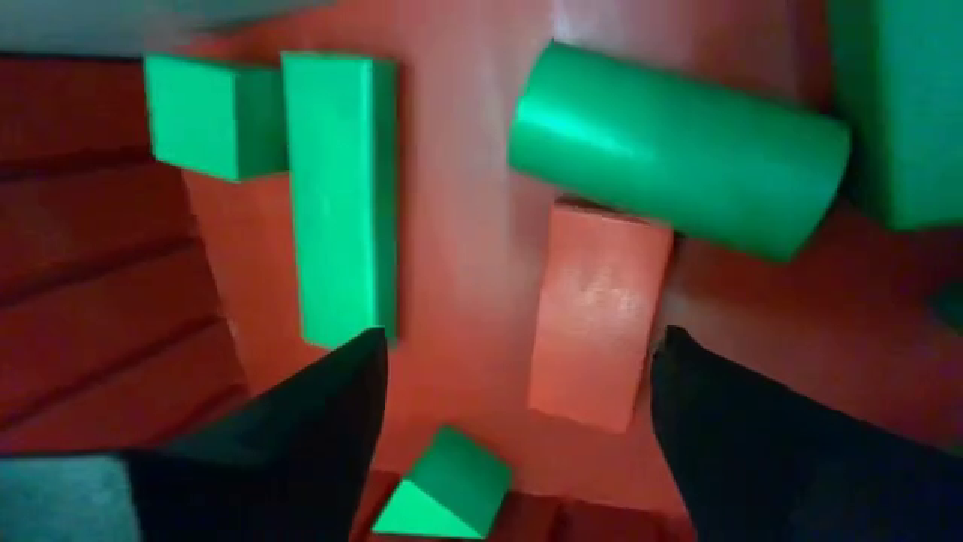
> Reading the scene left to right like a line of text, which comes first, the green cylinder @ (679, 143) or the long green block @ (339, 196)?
the long green block
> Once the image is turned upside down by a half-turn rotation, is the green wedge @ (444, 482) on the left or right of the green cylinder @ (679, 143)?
right
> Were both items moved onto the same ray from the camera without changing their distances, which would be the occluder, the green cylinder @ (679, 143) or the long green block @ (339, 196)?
the green cylinder
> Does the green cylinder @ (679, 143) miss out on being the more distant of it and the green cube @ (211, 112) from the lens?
yes
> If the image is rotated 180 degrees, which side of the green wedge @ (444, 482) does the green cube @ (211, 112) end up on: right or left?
right
